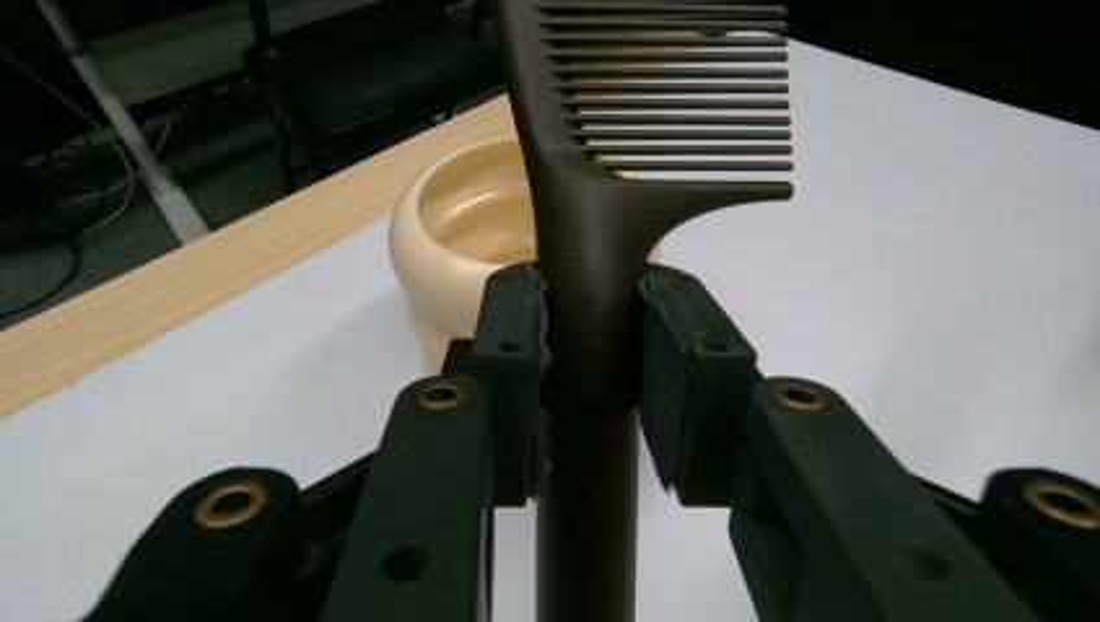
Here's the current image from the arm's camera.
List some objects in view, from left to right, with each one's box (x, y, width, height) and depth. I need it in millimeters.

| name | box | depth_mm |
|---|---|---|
| black chair | [244, 0, 259, 192] | 1005 |
| beige ceramic pot | [389, 137, 145, 236] | 258 |

